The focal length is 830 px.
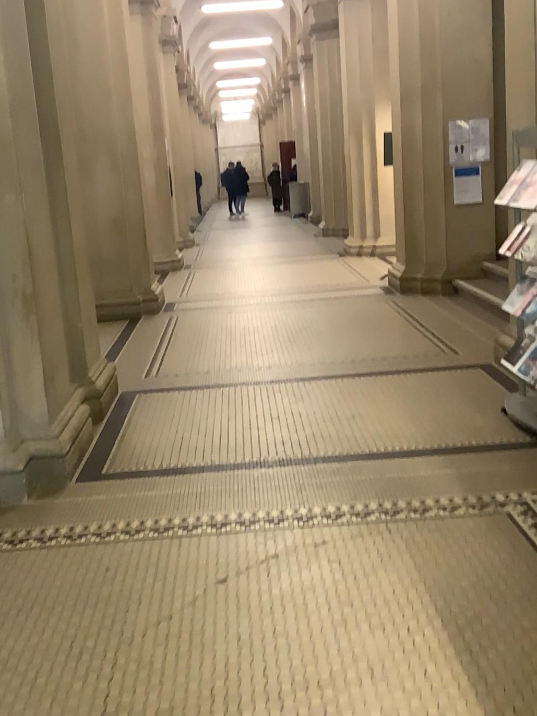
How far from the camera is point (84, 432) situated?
182 inches

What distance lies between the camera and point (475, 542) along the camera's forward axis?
10.9 ft

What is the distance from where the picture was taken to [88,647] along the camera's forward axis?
9.05 ft

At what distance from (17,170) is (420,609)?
2.73 m

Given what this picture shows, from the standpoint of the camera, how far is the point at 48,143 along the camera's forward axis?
4258mm

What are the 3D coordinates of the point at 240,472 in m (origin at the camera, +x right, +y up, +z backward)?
(-0.14, -0.58, -4.31)

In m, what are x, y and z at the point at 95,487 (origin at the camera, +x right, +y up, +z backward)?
(-0.87, -0.65, -4.19)

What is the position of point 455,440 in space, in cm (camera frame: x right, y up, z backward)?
(99, -44, -447)

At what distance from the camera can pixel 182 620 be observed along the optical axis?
2.90m

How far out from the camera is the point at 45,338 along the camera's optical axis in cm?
434

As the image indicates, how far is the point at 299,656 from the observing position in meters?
2.65

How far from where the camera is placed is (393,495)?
3.85 metres

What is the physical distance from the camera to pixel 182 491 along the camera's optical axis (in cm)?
406
